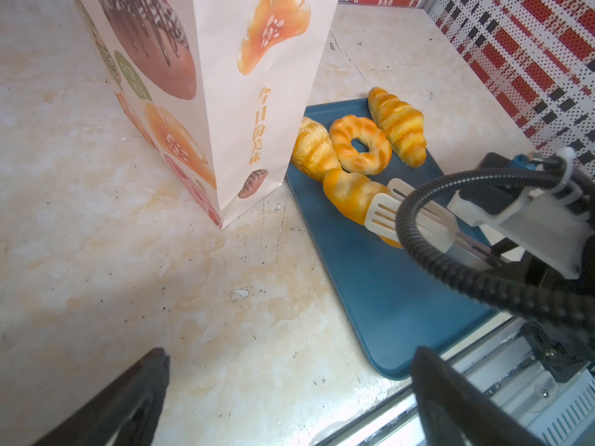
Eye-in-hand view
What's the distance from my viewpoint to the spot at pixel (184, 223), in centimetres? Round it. Roughly 30 centimetres from the viewpoint.
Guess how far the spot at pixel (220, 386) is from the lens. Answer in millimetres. That's 248 millimetres.
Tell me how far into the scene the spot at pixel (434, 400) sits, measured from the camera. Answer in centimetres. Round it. About 8 centimetres.
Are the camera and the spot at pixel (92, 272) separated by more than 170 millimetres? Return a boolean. True
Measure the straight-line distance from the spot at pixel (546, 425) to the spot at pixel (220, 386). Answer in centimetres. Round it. My estimate is 39 centimetres.
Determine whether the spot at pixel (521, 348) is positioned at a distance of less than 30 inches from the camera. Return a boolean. True
